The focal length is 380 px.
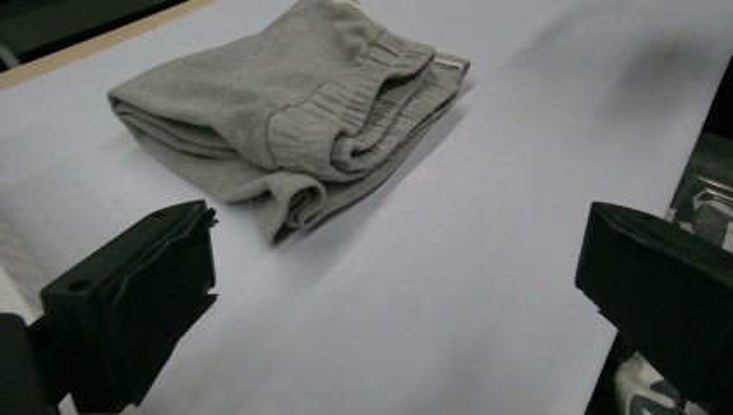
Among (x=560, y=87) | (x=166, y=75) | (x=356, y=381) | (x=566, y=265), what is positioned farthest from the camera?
(x=560, y=87)

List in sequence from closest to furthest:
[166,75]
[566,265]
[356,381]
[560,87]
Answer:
[356,381], [566,265], [166,75], [560,87]

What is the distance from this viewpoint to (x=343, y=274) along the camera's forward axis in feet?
0.65

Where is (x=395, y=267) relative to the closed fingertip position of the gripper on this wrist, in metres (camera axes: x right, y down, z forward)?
(0.005, 0.024, 0.085)

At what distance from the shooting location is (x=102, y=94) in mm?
327

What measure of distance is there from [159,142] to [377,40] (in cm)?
17.2

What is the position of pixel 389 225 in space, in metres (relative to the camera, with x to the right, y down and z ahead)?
(0.013, 0.010, 0.216)

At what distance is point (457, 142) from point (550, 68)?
0.13m

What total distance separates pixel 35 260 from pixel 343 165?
18.2 centimetres

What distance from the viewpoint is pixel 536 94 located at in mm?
296

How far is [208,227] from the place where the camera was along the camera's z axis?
0.285 feet

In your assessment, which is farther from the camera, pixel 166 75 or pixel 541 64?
pixel 541 64

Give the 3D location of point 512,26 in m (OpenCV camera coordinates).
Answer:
(0.147, -0.182, 0.376)

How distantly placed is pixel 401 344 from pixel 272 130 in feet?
0.43

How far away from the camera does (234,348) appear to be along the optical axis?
173 mm

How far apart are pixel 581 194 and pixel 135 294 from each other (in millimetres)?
236

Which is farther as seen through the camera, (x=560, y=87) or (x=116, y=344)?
(x=560, y=87)

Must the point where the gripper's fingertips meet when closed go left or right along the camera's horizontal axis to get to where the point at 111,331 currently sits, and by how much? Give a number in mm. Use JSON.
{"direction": "left", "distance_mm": 50}

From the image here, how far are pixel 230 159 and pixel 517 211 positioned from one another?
7.10 inches

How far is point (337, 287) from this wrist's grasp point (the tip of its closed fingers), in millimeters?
88

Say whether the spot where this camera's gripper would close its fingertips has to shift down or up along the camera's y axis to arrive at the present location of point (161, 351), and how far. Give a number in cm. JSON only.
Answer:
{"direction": "down", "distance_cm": 2.0}

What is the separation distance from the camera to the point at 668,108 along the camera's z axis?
10.93 inches

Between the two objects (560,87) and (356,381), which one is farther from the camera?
(560,87)

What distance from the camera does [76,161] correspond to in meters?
0.27

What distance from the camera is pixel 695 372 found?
62 mm

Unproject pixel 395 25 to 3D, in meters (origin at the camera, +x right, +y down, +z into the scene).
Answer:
(0.029, -0.190, 0.389)

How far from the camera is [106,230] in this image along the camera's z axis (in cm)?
22.3
